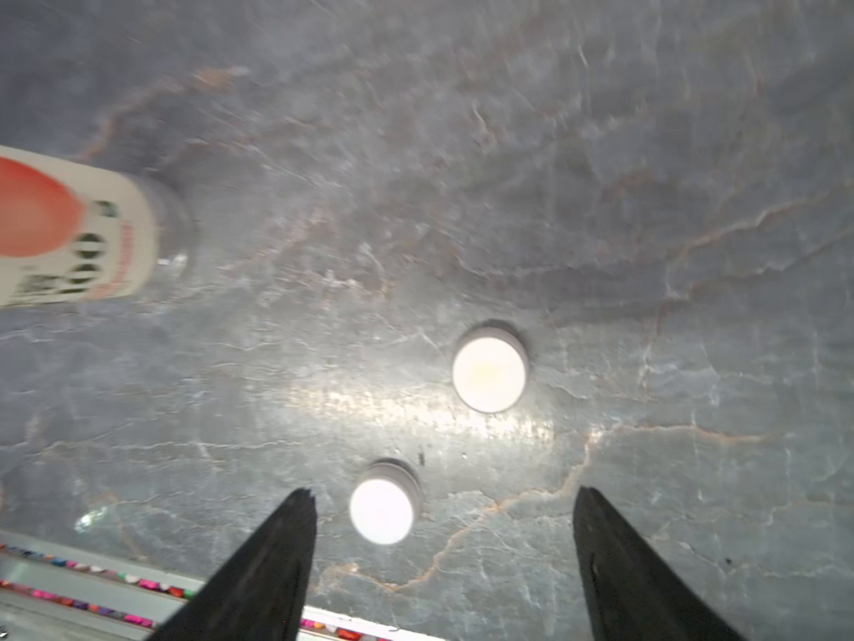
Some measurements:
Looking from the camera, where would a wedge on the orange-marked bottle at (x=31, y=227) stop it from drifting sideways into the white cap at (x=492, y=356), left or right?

right

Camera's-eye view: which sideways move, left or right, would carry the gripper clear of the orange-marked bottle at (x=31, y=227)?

right

